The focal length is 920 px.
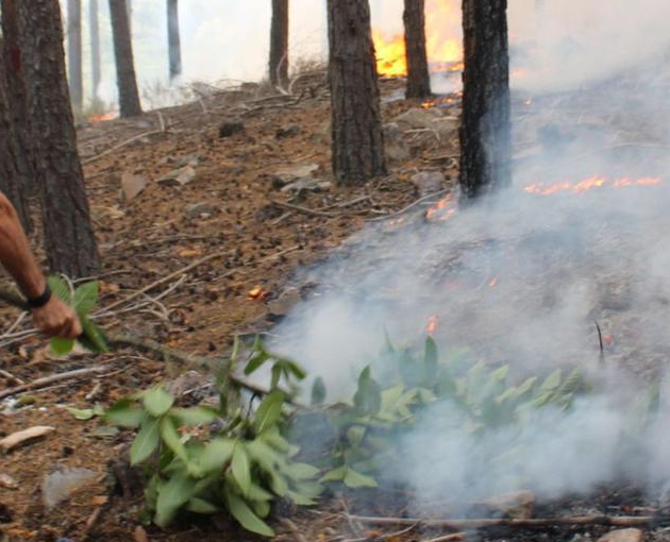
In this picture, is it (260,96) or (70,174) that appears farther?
(260,96)

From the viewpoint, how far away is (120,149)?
521 inches

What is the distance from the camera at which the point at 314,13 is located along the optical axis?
134ft

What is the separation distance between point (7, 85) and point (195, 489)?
794 cm

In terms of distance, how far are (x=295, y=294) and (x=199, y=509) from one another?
285cm

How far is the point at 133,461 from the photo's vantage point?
380 centimetres

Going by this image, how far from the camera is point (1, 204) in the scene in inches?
132

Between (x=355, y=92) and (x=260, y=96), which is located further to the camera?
(x=260, y=96)

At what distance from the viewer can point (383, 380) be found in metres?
4.62

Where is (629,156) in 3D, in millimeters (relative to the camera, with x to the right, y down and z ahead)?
(2620, -1018, 8033)

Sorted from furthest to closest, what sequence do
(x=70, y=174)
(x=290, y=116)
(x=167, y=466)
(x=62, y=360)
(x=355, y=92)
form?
(x=290, y=116)
(x=355, y=92)
(x=70, y=174)
(x=62, y=360)
(x=167, y=466)

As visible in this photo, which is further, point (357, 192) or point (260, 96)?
point (260, 96)

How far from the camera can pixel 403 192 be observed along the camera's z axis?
8.43 metres

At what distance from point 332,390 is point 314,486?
98cm

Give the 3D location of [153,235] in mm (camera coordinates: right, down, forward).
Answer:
(-1733, -347, 8872)

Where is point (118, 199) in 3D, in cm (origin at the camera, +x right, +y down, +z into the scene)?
(-245, -82, 1052)

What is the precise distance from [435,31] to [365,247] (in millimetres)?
20310

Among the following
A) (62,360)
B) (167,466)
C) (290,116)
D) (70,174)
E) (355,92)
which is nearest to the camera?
(167,466)

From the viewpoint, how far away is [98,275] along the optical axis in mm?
7668

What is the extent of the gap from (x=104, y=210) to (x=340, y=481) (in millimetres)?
6646

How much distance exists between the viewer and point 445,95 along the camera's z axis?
12976 mm

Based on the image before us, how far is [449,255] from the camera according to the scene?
21.4ft

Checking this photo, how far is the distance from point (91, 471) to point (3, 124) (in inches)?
255
